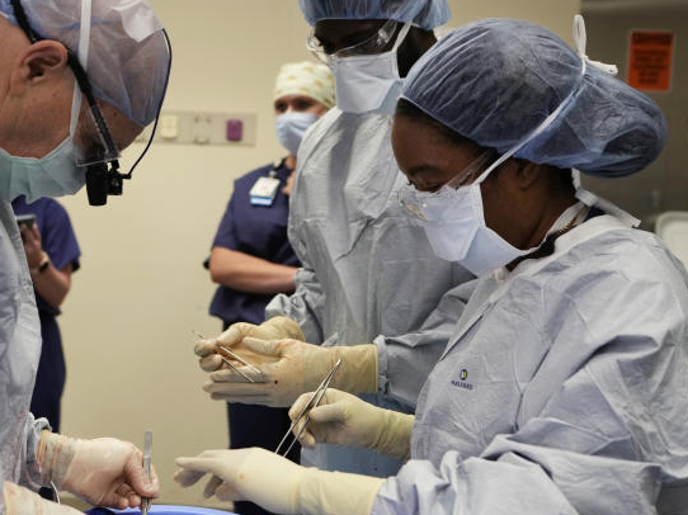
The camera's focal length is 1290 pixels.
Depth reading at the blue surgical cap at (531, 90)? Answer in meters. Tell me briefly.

Its depth is about 1.44 m.

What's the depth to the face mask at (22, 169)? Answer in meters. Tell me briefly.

It's about 1.36 m away.

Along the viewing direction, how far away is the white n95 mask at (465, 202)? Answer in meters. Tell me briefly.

Estimated at 1.53 m.

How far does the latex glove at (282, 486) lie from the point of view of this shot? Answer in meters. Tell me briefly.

That's 1.50 m.

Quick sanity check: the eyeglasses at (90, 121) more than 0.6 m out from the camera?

yes

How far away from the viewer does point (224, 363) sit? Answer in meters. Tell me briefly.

Around 1.95 m.

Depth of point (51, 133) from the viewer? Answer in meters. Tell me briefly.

Roughly 1.35 m.

